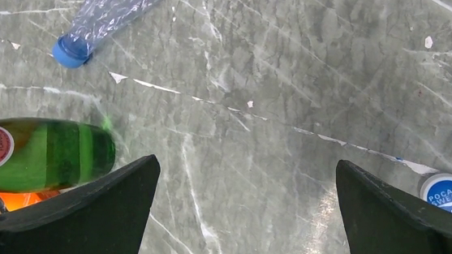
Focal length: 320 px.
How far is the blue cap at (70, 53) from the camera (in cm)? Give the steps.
Actual size ≈ 3.2 cm
Opposite edges: (66, 67), (75, 39)
Apparent size = √((75 − 66)² + (67 − 39)²) = 29 px
Depth = focal length × actual size ÷ apparent size = 320 × 3.2 ÷ 29 = 35.3 cm
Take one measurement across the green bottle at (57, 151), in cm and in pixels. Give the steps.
Actual size ≈ 6.3 cm
Opposite edges: (57, 120), (57, 188)
Apparent size = 188 − 120 = 68 px
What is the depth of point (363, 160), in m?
0.235
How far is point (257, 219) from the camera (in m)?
0.268
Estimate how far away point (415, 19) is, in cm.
22.5
